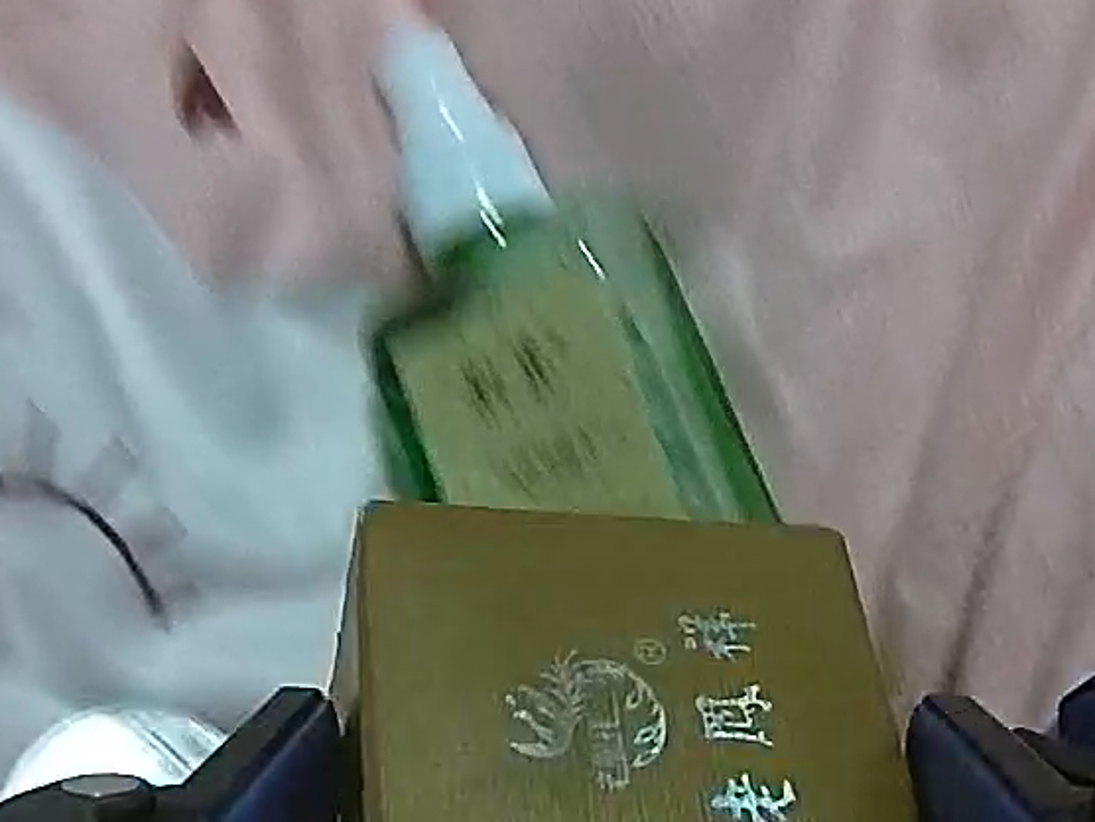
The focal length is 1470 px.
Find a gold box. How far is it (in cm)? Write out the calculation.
Pixel: (635, 803)
Edges: (354, 814), (910, 797)
Size in pixels = sqrt((910 - 354)**2 + (814 - 797)**2) = 556 px
Real size ~ 5.2 cm
Depth = focal length * real size / size in pixels = 1470 * 5.2 / 556 = 13.7 cm
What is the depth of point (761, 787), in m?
0.133
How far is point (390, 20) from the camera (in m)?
0.237
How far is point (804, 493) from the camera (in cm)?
22.2
